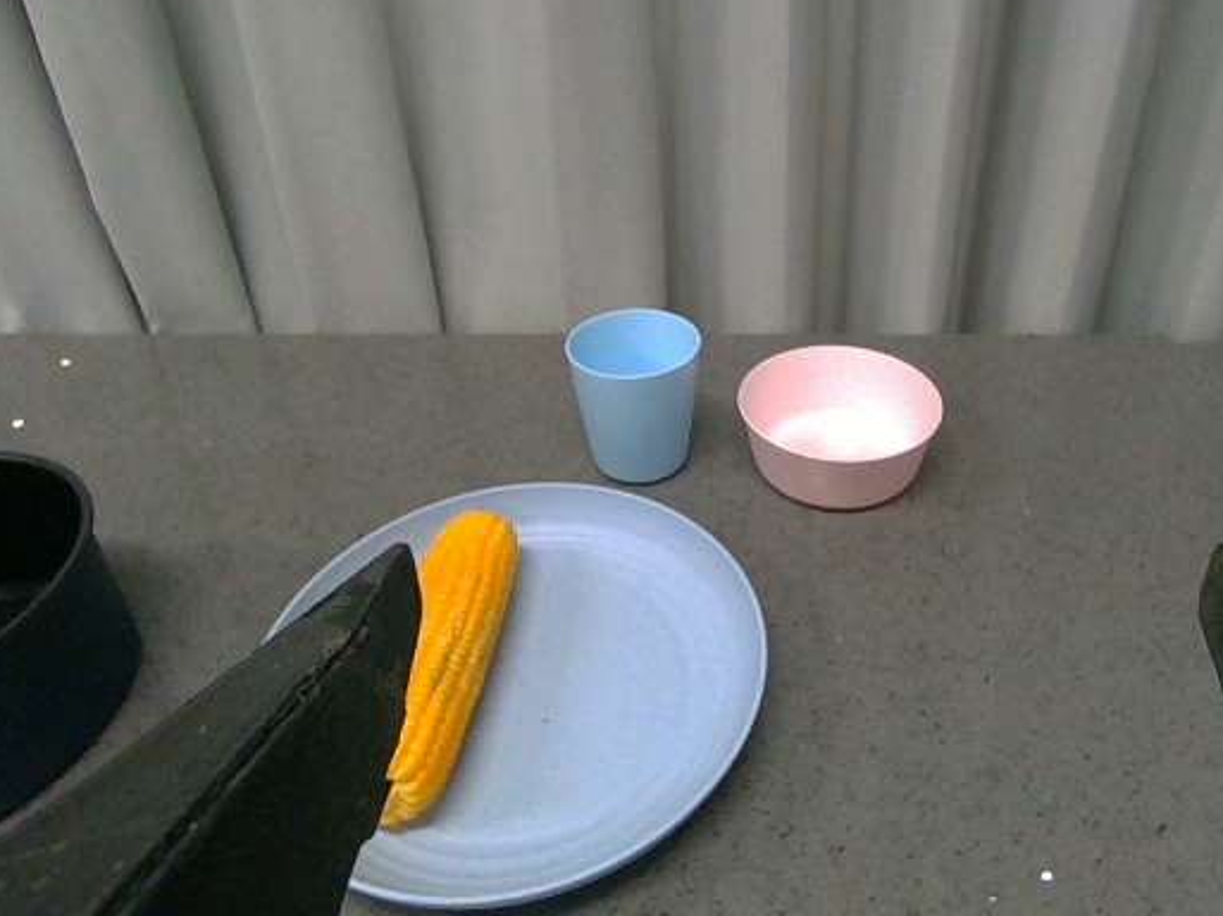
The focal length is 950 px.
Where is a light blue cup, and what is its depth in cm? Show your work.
Pixel: (630, 356)
Edges: (578, 395), (692, 395)
Size in pixels = 692 − 578 = 114 px
Real size ≈ 6.4 cm
Depth = focal length × real size ÷ size in pixels = 950 × 6.4 ÷ 114 = 53.3 cm
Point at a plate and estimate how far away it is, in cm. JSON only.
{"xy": [625, 683], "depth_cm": 42.8}
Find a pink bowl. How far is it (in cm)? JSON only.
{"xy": [842, 421], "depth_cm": 60.5}
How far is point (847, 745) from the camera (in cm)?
40.3
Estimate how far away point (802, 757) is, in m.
0.399
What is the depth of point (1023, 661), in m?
0.441
